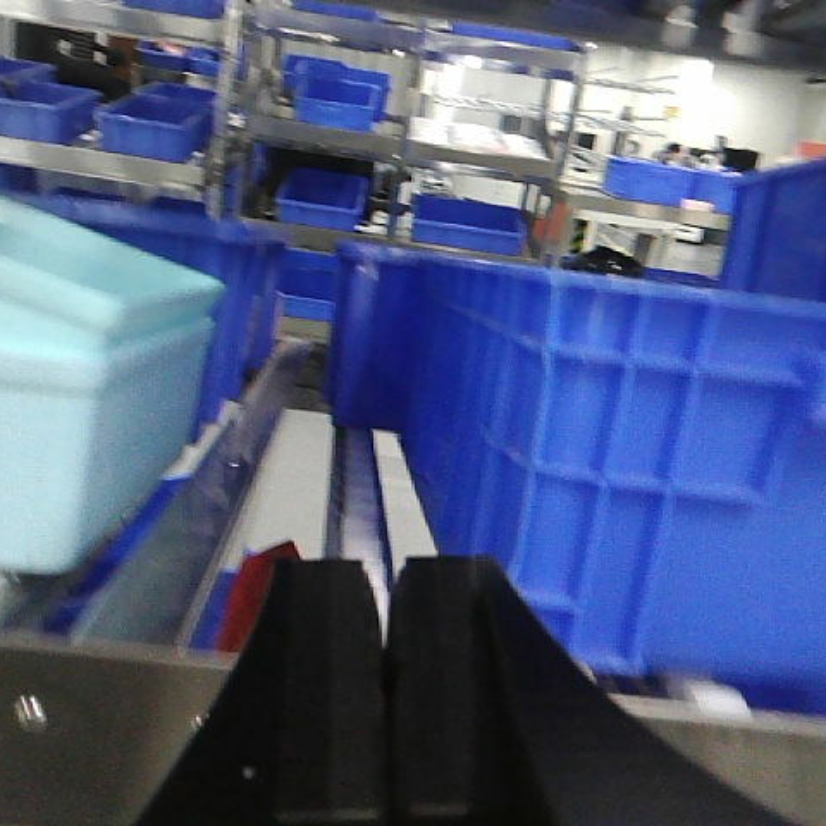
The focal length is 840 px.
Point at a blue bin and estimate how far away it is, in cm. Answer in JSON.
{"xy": [654, 465], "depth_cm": 33.5}
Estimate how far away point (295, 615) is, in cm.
9.9
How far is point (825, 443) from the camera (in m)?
0.33
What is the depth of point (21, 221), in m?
0.58
